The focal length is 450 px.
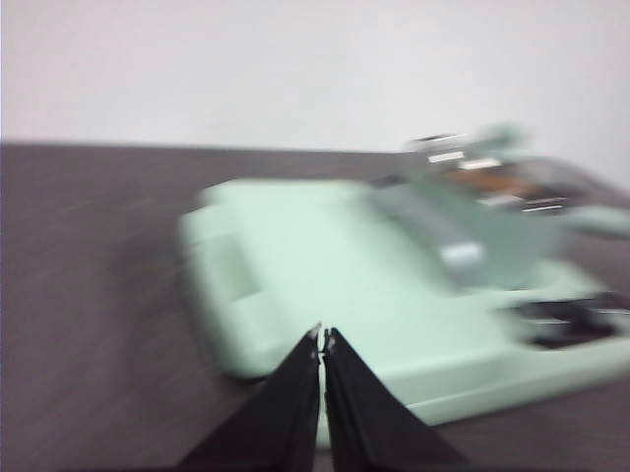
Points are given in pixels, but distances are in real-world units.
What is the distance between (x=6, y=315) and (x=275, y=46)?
1.728ft

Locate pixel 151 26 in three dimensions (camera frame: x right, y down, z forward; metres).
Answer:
(-0.236, -0.290, 0.619)

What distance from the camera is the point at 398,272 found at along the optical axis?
1.114 ft

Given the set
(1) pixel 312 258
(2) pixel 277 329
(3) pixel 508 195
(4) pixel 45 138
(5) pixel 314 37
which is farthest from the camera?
(5) pixel 314 37

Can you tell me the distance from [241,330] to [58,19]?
53.0cm

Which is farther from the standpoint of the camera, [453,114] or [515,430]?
[453,114]

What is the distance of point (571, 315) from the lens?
38.4 cm

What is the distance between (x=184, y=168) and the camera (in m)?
0.642

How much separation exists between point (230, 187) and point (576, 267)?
460 millimetres

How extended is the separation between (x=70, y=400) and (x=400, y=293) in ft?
0.769

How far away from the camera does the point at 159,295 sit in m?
0.403

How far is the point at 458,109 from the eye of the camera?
2.962ft

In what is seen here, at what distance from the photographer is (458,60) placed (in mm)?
841

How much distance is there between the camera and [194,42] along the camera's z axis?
0.651 meters

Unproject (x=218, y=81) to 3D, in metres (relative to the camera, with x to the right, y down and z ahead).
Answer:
(-0.161, -0.240, 0.692)

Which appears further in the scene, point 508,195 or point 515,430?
point 508,195

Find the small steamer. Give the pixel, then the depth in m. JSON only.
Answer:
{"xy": [492, 210], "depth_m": 0.371}

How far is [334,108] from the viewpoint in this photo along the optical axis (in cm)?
79.2
